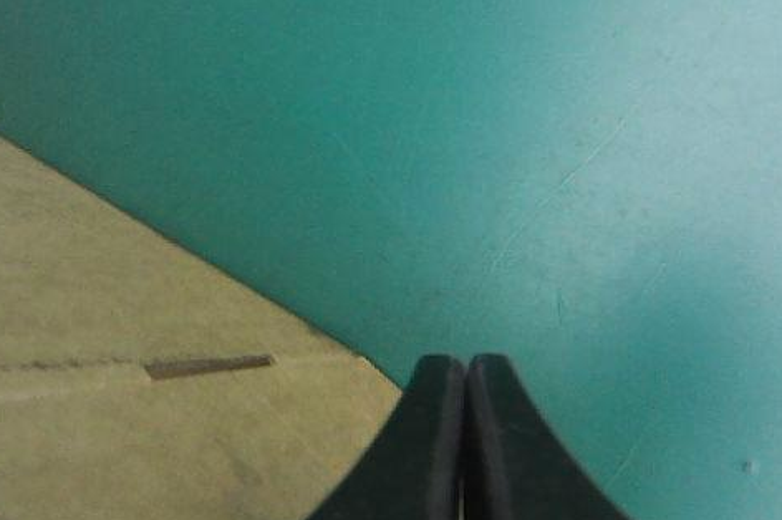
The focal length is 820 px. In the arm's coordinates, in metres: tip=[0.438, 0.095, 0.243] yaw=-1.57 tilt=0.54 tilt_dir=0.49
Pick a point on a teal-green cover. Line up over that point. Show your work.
Teal-green cover: pixel (612, 113)
Spot straight below the gripper: (583, 347)
Error right in the picture ≈ 0.010 m
Error up in the picture ≈ 0.078 m
Picture right, in the arm's axes = (cos(yaw), sin(yaw)) = (cos(-1.57), sin(-1.57)) = (0.001, -1.000)
Picture up, in the arm's axes = (-sin(yaw), cos(yaw)) = (1.000, 0.001)
Move = error right × picture right + error up × picture up = 0.010 × (0.001, -1.000) + 0.078 × (1.000, 0.001) = (0.078, -0.010) m
Goal = tip + move = (0.438, 0.095) + (0.078, -0.010) = (0.516, 0.085) m
Distance to move = √(0.078² + (-0.010)²) = 0.079 m
Lined up to begin with (within 0.02 m)? 0.079 ≥ 0.02, so no
